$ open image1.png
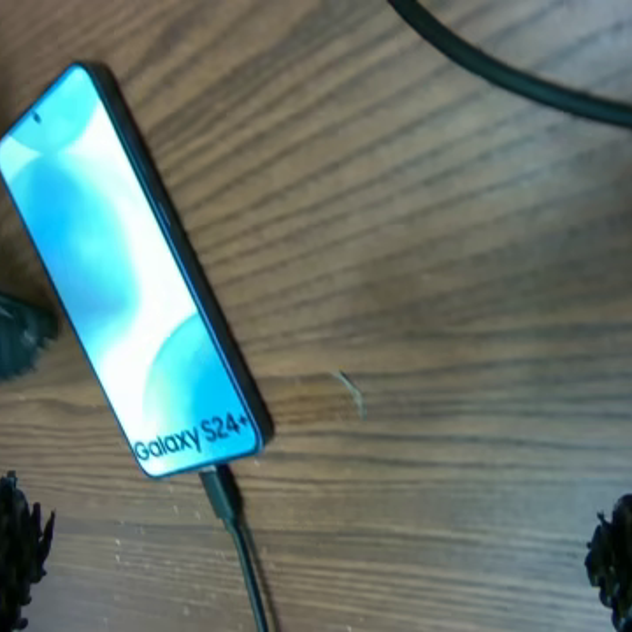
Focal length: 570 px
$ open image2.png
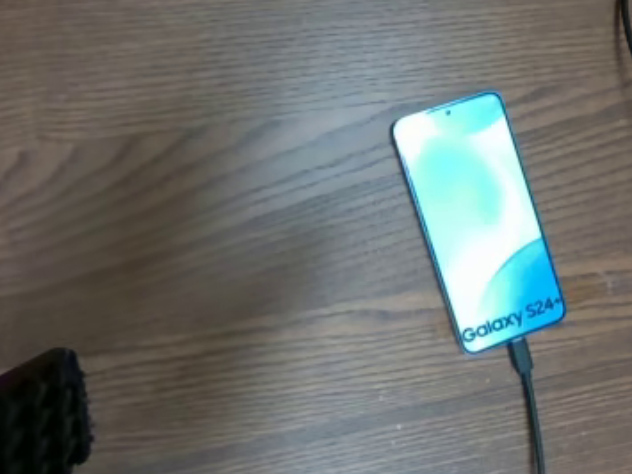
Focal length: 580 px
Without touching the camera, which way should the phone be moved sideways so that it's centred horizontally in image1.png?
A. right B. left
A
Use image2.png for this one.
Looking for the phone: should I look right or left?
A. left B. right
B
